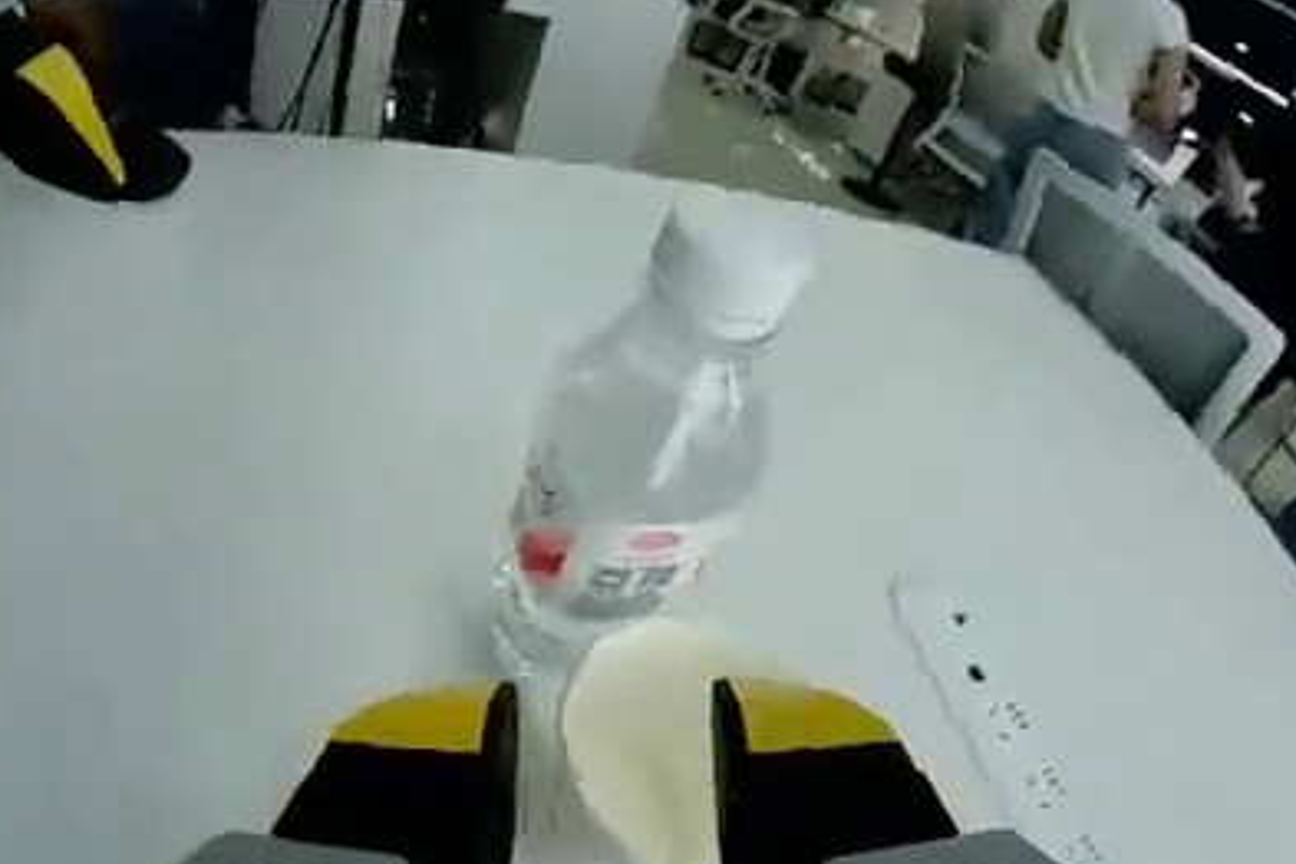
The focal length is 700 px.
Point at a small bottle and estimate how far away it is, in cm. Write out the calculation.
Pixel: (648, 456)
Opposite edges: (538, 420), (757, 483)
Apparent span = sqrt((757 - 538)^2 + (483 - 420)^2) = 228 px
True span: about 6.2 cm
Depth = focal length * true span / apparent span = 700 * 6.2 / 228 = 19.0 cm
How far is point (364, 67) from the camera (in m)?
1.739
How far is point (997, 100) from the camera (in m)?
2.282
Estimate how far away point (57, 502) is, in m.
0.229
